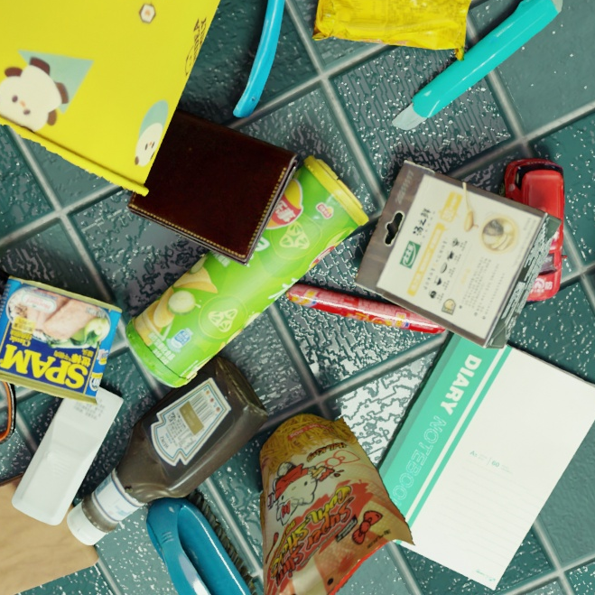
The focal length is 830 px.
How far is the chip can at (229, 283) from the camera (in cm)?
68.2
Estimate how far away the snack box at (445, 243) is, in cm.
67.0
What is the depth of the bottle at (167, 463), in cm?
70.9
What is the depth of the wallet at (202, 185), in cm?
66.2
